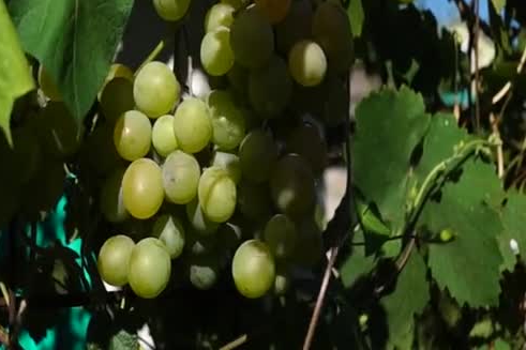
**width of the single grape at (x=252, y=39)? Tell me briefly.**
The single grape at (x=252, y=39): about 1.6cm.

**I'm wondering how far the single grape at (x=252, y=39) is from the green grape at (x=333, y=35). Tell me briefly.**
I get 4.2cm.

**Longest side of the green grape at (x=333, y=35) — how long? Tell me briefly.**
It's about 2.8cm long.

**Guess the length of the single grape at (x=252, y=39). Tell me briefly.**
2.3cm.

